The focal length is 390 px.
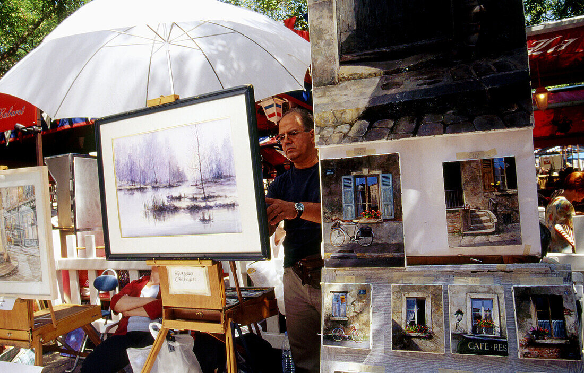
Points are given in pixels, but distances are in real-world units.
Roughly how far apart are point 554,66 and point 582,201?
151 centimetres

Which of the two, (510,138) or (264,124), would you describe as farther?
(264,124)

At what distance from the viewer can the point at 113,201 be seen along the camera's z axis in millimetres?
1807

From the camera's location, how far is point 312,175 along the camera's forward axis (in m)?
2.04

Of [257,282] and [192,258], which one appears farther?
[257,282]

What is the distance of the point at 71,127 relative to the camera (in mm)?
5328

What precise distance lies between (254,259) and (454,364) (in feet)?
2.44

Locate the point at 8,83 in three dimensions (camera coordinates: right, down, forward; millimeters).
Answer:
(-1551, -563, 2156)

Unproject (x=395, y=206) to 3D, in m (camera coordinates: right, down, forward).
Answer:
(0.31, 0.06, 1.16)

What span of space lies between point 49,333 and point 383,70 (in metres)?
2.17

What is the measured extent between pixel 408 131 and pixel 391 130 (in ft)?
0.15

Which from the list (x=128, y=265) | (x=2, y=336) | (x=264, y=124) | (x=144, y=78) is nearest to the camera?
(x=2, y=336)

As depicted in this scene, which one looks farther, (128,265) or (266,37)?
(128,265)

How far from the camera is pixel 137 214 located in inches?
68.6

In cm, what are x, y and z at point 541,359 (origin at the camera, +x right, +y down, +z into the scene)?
(66, 46, 104)

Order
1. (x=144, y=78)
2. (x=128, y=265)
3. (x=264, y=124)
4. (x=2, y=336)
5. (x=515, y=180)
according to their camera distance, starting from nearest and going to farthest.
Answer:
(x=515, y=180) → (x=2, y=336) → (x=144, y=78) → (x=128, y=265) → (x=264, y=124)

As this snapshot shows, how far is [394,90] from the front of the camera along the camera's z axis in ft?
3.81

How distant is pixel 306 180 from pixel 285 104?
2057 millimetres

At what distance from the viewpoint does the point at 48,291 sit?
80.7 inches

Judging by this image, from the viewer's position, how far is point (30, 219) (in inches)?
82.8

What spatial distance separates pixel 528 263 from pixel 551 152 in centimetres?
1902

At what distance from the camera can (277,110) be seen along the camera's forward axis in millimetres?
4113

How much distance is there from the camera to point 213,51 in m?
2.67
